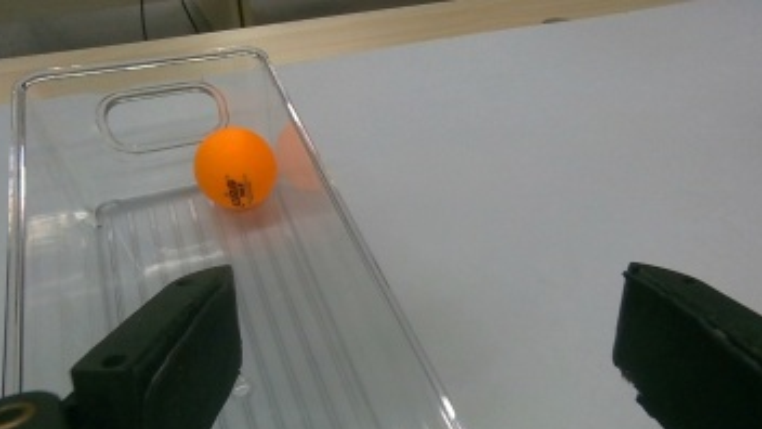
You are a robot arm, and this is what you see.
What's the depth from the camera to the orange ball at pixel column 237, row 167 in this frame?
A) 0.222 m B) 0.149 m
A) 0.222 m
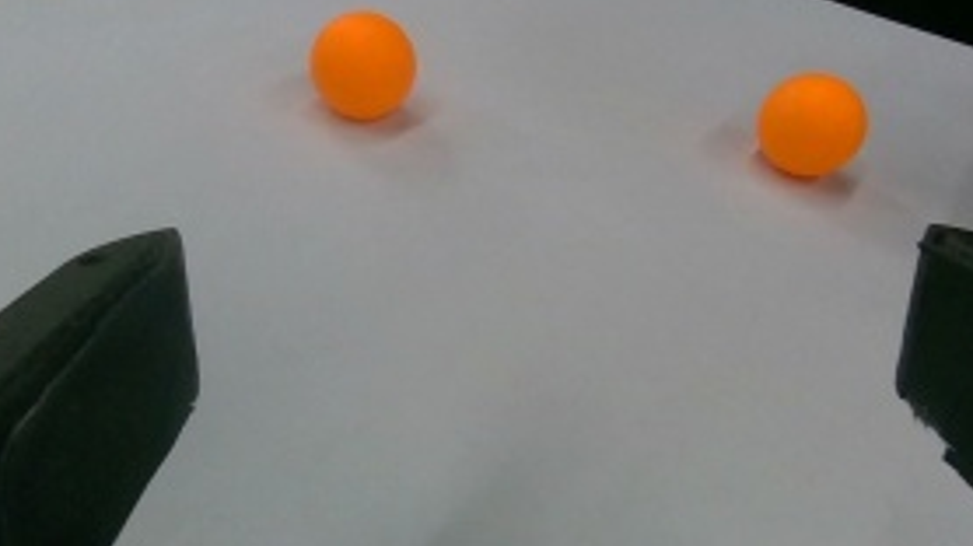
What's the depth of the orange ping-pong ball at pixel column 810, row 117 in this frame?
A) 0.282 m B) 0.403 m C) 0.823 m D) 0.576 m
A) 0.282 m
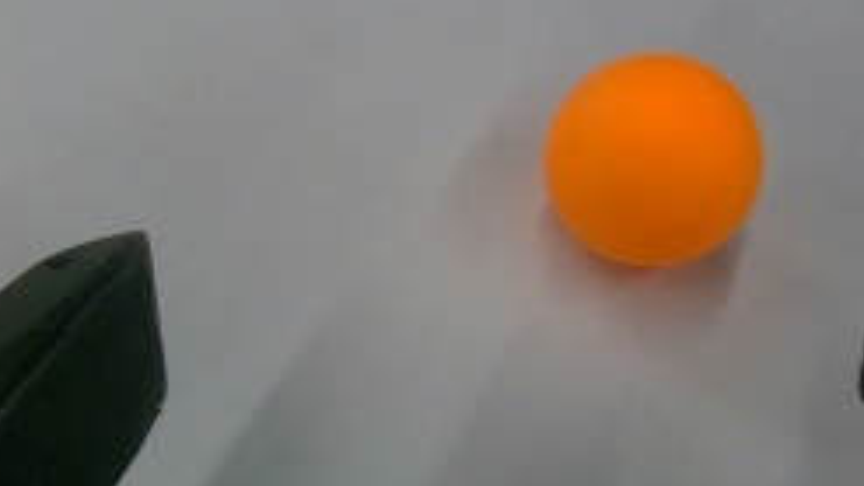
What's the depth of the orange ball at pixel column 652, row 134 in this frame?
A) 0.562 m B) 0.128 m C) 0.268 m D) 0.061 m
B) 0.128 m
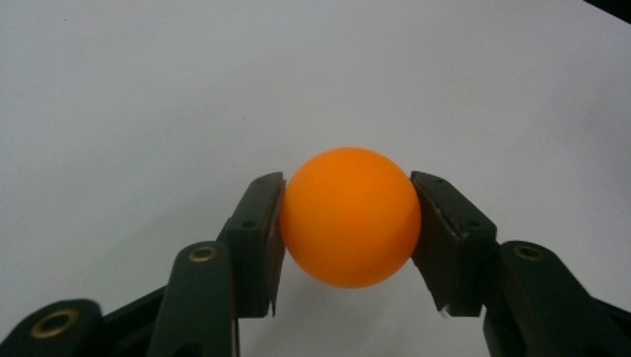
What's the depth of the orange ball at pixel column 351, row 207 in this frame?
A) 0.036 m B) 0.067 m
B) 0.067 m
